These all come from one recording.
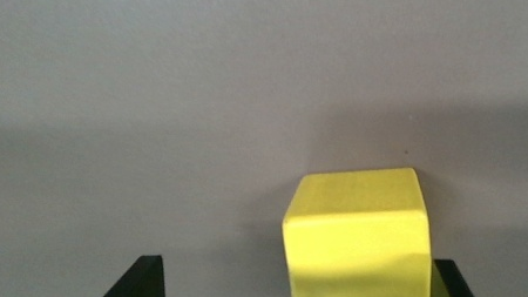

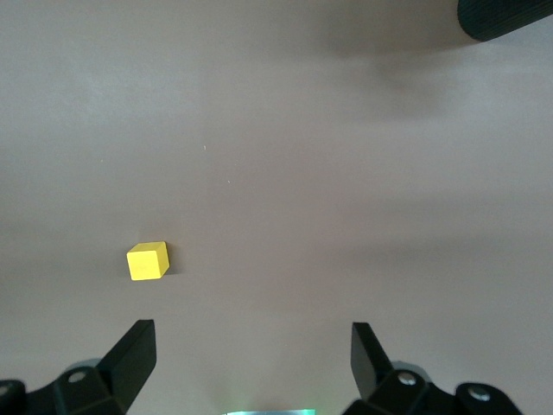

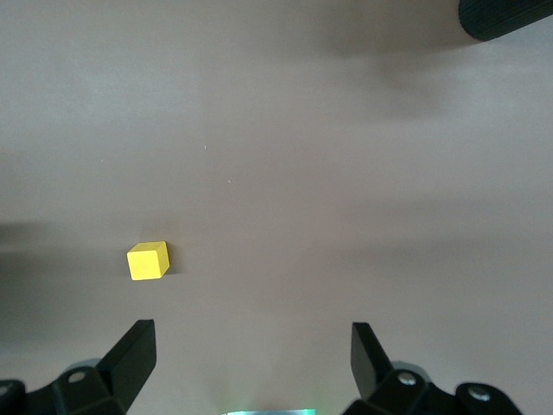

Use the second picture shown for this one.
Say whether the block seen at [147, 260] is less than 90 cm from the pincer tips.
Yes
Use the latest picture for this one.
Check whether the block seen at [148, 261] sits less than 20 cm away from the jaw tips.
No
